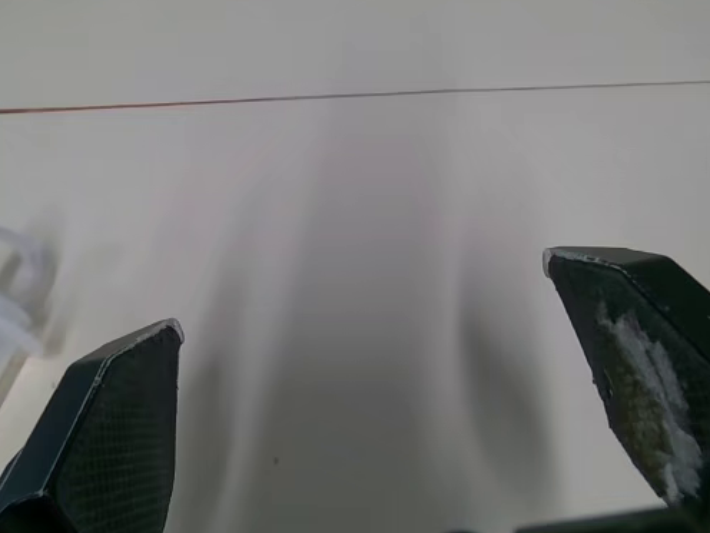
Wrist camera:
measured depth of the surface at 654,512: 0.051 meters
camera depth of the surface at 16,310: 0.156 meters
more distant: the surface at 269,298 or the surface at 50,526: the surface at 269,298
